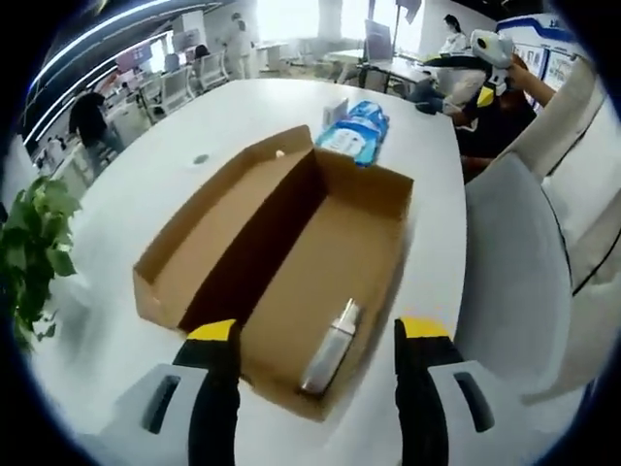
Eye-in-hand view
**Please report the distance between the lens and point (284,226). Use cm.**
28 centimetres

**Which sits in front relative to the camera, point (234,295) or point (289,196)?**
point (234,295)

**Estimate, in the real 3D scene, the distance from point (429,313) to point (359,184). Use cm.**
21 centimetres

**Tell me if point (359,184) is farther away than point (329,58).**
no

